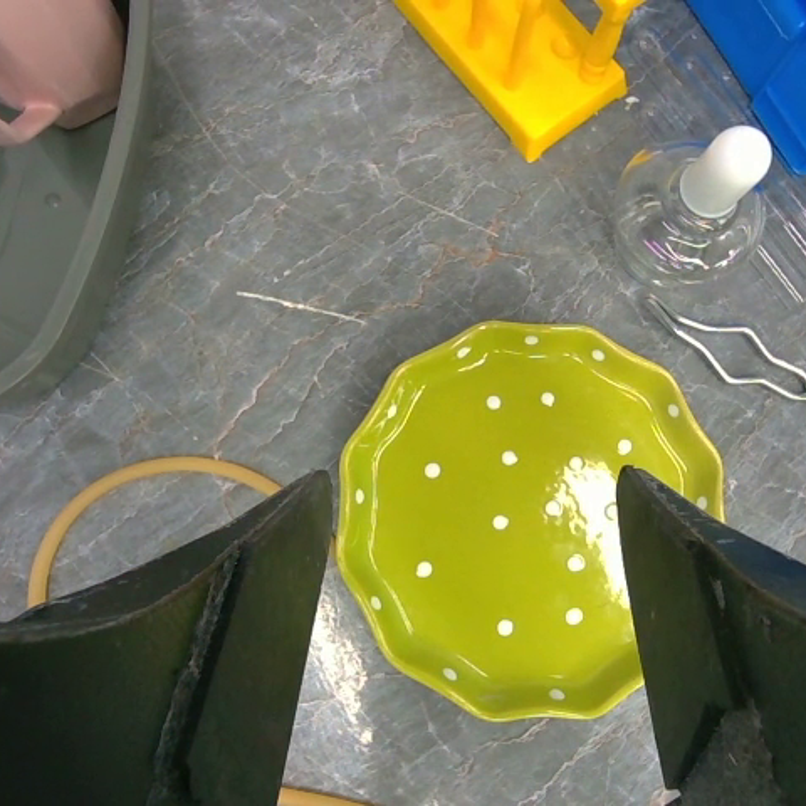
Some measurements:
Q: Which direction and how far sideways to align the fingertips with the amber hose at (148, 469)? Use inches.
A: left: 6.4 inches
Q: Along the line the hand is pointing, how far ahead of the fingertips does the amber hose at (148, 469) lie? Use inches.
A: 4.0 inches
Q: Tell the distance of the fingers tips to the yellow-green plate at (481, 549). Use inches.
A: 7.4 inches
